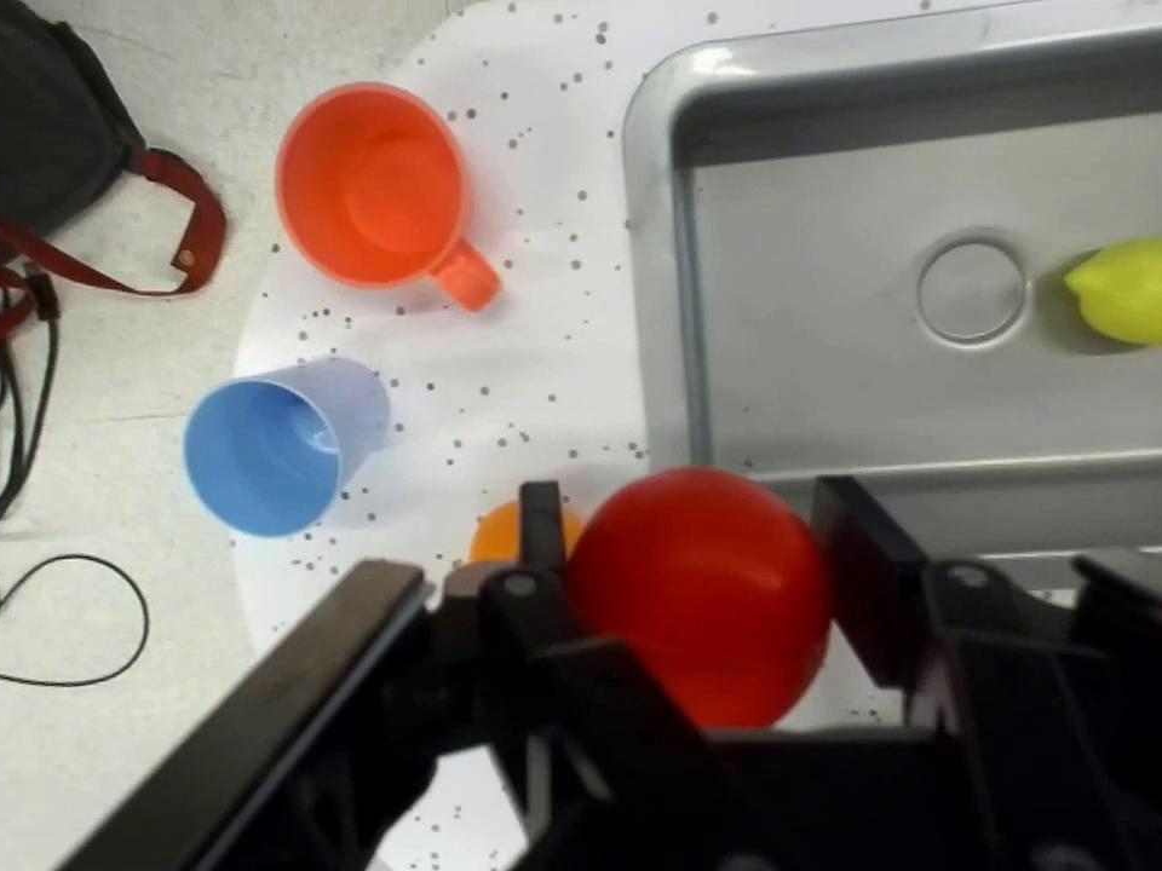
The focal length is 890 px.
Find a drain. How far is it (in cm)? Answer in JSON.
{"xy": [970, 292], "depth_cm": 33.2}
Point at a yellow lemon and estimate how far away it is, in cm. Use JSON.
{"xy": [1160, 292], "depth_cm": 29.1}
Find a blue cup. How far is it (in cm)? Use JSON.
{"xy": [289, 443], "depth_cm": 28.7}
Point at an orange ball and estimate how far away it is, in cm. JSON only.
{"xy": [496, 535], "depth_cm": 29.6}
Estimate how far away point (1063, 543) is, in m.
0.290
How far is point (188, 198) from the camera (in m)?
0.863
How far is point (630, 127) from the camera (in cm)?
28.2
